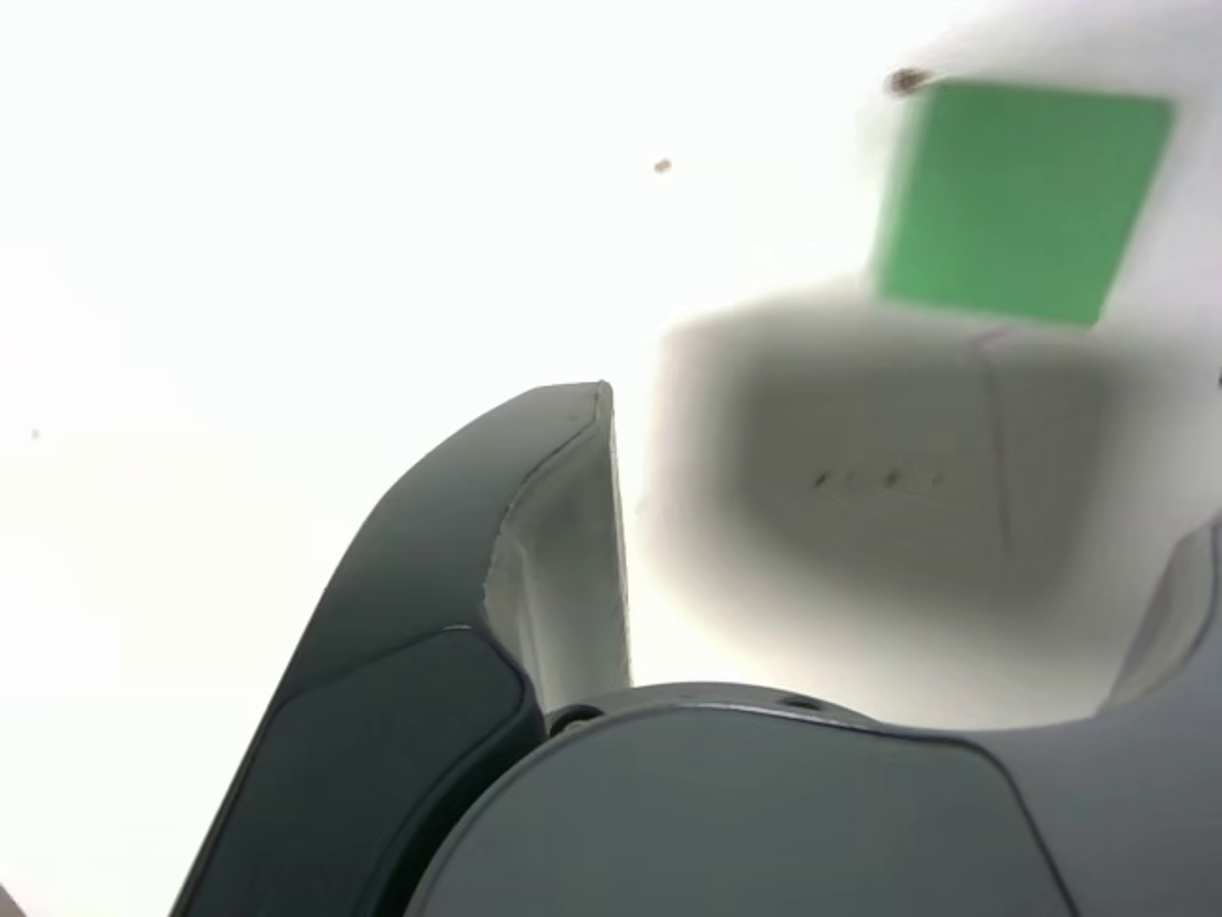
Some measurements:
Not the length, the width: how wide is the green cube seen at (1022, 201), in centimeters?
Just about 4.3 centimeters.
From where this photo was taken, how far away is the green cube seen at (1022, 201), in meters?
It's about 0.136 meters away.
